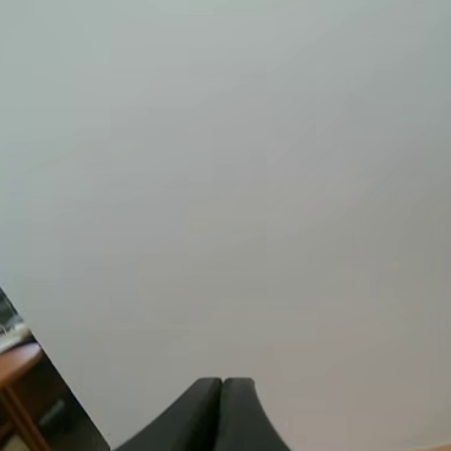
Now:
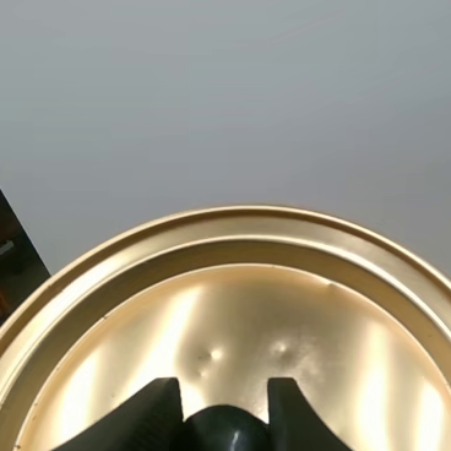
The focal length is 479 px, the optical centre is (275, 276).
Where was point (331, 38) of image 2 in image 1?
[303, 110]
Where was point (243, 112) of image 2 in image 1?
[236, 196]
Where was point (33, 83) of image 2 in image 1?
[44, 214]
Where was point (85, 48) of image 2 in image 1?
[85, 172]
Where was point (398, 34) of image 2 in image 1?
[364, 92]
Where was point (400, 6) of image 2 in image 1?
[358, 67]
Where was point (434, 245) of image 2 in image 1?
out of view
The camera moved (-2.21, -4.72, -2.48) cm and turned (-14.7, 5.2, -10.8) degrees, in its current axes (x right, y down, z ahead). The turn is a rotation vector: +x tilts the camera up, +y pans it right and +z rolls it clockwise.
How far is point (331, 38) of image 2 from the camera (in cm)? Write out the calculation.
Same point in image 1: (303, 110)
Lens distortion: small
Without the rotation = (303, 110) rotated by (14.7, -5.2, 10.8) degrees = (308, -37)
Parallax in y = -37 - 38 = -75 px
Pixels from centre = -37 - 276 = -313 px
Depth = (focal length * move down - pixels from centre * move ahead) / parallax = (479 * (-4.72) - (-313) * (-2.48)) / (-75) = (-2260.88 - 776.24) / (-75) = -3037.12 / (-75) = 40.5 cm
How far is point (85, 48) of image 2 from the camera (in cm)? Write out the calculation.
Same point in image 1: (85, 172)
Lens distortion: small
Without the rotation = (85, 172) rotated by (14.7, -5.2, 10.8) degrees = (48, -20)
Parallax in y = -20 - 48 = -68 px
Pixels from centre = -20 - 276 = -296 px
Depth = (focal length * move down - pixels from centre * move ahead) / parallax = (479 * (-4.72) - (-296) * (-2.48)) / (-68) = (-2260.88 - 734.08) / (-68) = -2994.96 / (-68) = 44.0 cm
